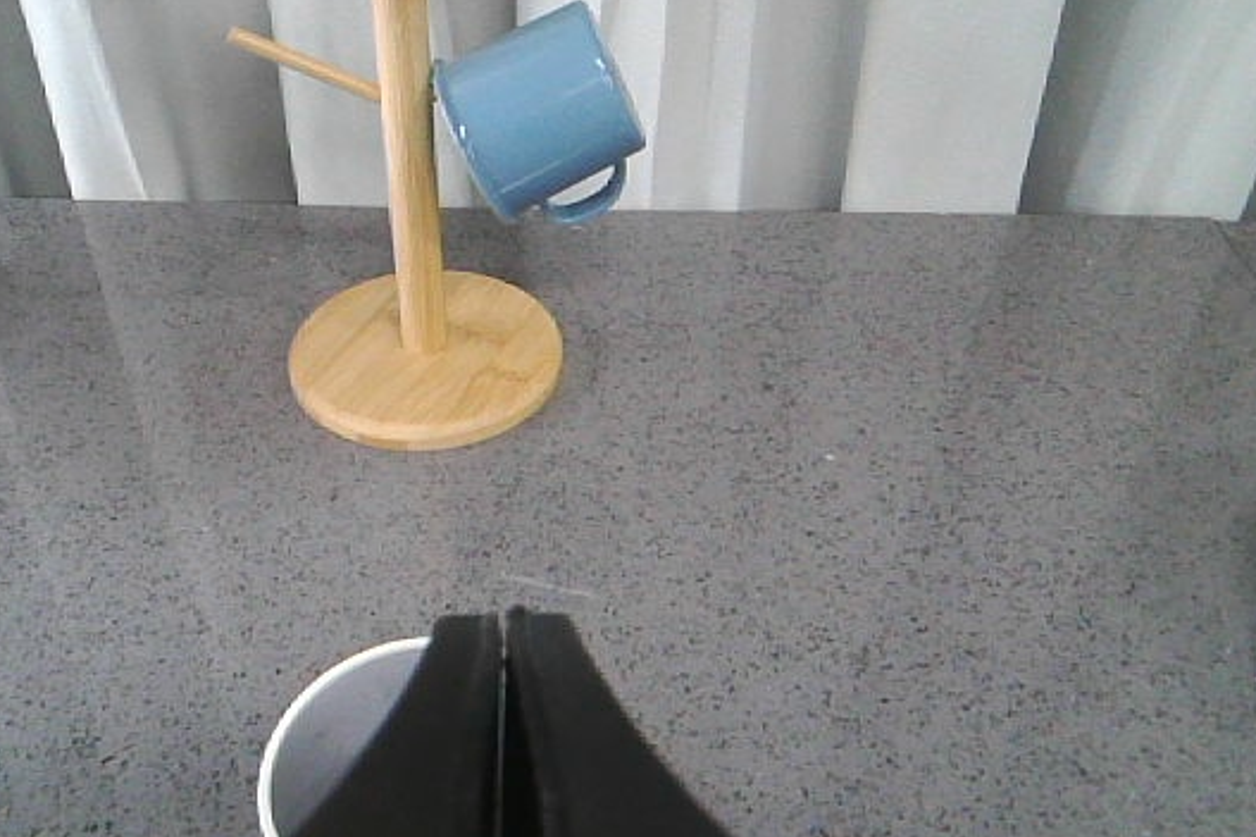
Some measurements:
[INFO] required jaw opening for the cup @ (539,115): 2.7 in
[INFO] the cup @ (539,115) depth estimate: 18.5 in
